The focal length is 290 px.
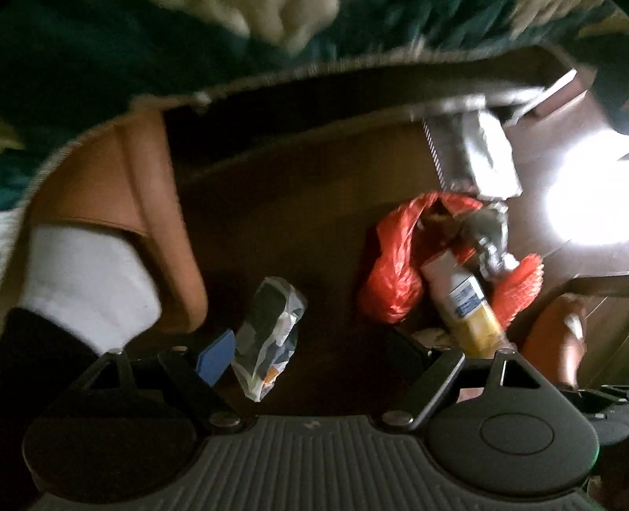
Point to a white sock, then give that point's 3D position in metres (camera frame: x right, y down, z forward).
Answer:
(117, 235), at (-0.129, -0.016, 0.165)

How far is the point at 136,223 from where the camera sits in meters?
0.16

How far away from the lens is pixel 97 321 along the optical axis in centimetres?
14.4

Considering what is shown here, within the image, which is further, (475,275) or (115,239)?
(475,275)

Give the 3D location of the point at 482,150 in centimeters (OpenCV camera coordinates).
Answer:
(22.1, -14.2, 31.4)

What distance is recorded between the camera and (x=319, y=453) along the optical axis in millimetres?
48

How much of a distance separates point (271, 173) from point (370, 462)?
0.997ft

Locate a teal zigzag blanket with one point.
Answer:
(117, 51)

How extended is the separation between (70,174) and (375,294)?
0.823ft

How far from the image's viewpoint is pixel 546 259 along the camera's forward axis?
32.0cm

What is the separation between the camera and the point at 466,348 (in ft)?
0.87

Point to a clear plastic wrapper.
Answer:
(271, 334)

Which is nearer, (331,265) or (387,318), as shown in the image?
(387,318)

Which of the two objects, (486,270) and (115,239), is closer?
(115,239)

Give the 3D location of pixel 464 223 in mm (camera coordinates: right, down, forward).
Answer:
(160, -38, 275)

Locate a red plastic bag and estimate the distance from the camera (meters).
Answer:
[393,271], 0.248 meters

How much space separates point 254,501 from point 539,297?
1.416ft

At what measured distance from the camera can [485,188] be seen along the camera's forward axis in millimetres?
312

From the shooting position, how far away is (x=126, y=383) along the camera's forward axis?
6.5 cm

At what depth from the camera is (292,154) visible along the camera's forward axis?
0.32 metres

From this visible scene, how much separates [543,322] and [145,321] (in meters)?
0.45
